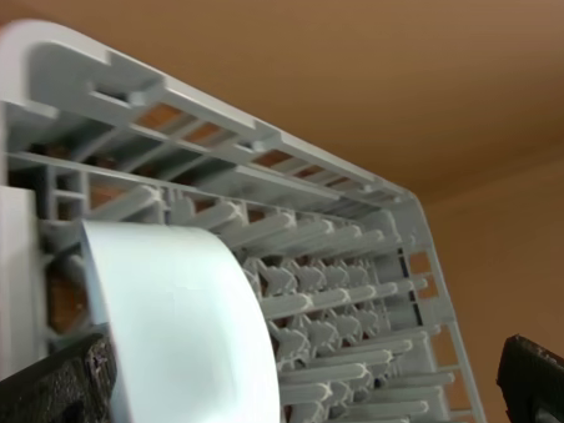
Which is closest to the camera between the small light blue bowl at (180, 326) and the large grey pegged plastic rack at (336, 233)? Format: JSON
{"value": "small light blue bowl"}
